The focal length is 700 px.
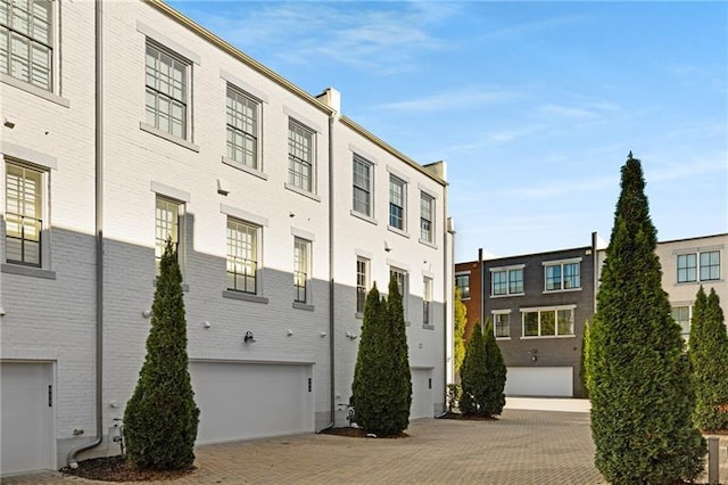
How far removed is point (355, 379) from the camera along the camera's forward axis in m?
18.8

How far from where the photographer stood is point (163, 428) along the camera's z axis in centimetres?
1137

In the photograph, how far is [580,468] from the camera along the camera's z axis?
13078 mm

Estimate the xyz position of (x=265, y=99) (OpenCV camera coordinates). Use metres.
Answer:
(-2.49, -3.61, 17.73)

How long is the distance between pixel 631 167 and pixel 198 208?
29.4ft

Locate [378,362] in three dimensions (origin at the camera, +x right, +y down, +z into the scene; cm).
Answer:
(37, 316, 1844)

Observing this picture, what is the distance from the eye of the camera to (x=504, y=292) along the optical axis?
47.1 meters

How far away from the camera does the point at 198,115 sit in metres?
15.5

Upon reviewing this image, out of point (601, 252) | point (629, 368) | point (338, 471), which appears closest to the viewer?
point (629, 368)

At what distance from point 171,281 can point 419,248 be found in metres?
14.6

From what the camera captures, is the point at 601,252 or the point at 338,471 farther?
the point at 601,252

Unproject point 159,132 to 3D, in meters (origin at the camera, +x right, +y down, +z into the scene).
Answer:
(-4.18, -2.25, 14.34)

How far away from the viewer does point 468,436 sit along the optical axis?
62.7 ft

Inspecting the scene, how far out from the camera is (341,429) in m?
19.2

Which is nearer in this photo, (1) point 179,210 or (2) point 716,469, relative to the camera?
(2) point 716,469

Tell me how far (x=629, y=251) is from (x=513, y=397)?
35112 mm

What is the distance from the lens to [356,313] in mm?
21031

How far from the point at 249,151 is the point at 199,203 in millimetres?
2605

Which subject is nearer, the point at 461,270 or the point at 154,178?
the point at 154,178

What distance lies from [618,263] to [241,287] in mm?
9185

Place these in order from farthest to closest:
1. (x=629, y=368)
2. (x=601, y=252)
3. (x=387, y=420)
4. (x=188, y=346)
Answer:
(x=601, y=252) > (x=387, y=420) > (x=188, y=346) > (x=629, y=368)

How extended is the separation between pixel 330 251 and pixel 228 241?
169 inches

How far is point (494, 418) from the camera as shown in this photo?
2527cm
